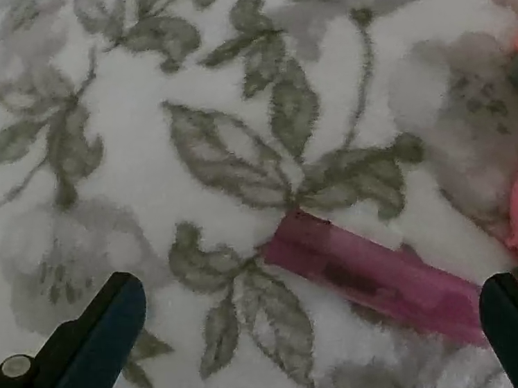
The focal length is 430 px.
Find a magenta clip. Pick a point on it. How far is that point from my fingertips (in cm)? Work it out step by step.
Where the fingertips would meet: at (309, 270), depth ≈ 13.1 cm
Magenta clip: at (398, 284), depth ≈ 12.8 cm
Ahead = object depth - fingertip depth = 12.8 - 13.1 = -0.3 cm
Right of the fingertips ≈ 2.8 cm
Down from the fingertips ≈ 0.5 cm
Straight-line distance = √(ahead² + right² + down²) = √((-0.3)² + 2.8² + 0.5²) = 2.9 cm
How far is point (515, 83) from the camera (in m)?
0.15
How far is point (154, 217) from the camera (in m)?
0.14
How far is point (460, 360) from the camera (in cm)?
12.9
